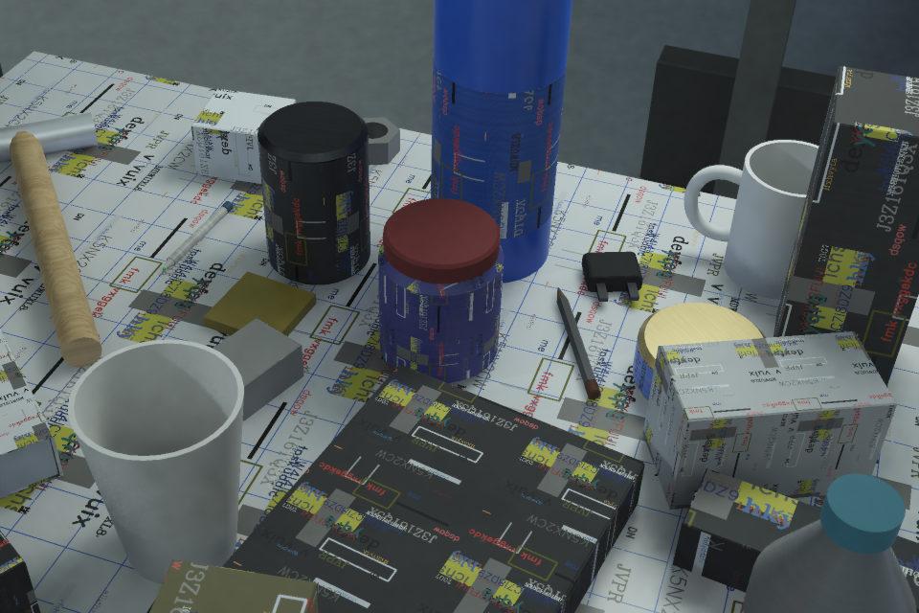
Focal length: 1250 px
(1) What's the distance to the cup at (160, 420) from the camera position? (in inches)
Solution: Around 27.2 inches
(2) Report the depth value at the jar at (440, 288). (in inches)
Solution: Around 29.8 inches
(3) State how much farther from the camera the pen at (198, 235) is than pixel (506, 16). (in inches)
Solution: Around 6.2 inches
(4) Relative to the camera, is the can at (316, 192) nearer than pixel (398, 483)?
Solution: No
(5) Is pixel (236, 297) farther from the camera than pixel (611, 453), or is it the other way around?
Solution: Pixel (236, 297)
